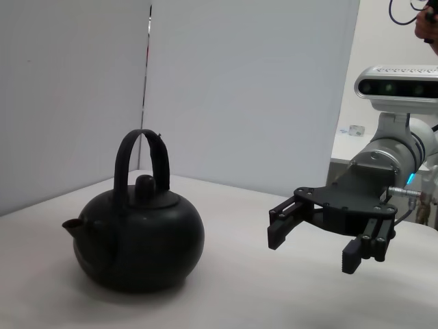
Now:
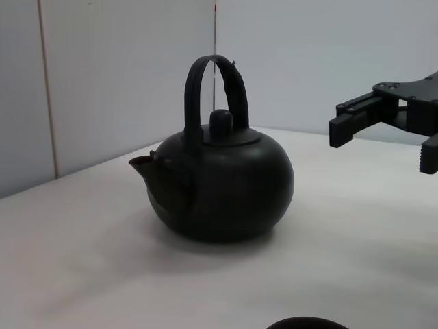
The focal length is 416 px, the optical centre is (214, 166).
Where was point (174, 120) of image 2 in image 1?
[100, 166]
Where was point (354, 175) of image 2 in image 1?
[259, 229]
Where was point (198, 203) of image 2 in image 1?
[120, 259]
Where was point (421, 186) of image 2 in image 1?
[311, 242]
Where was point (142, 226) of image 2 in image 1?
[65, 276]
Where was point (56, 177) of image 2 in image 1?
out of view
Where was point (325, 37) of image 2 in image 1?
[242, 103]
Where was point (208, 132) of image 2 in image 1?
[133, 195]
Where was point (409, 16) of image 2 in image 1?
[310, 94]
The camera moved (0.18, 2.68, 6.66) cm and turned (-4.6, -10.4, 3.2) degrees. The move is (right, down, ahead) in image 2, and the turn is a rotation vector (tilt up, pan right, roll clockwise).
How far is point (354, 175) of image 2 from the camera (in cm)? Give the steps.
In image 1: (259, 229)
Lens distortion: small
Corrected for the turn = (259, 229) rotated by (4.6, 10.4, -3.2) degrees = (340, 192)
Parallax in y = 192 − 175 = 17 px
Pixels from centre = 192 − 166 = 26 px
Depth = (focal length × move down − pixels from centre × move ahead) ÷ parallax = (416 × 2.68 − 26 × 6.66) ÷ 17 = (1114.88 − 173.16) ÷ 17 = 941.72 ÷ 17 = 55.4 cm
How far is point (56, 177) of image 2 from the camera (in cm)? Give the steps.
In image 1: out of view, so can't triangulate
Depth ≈ 53.0 cm
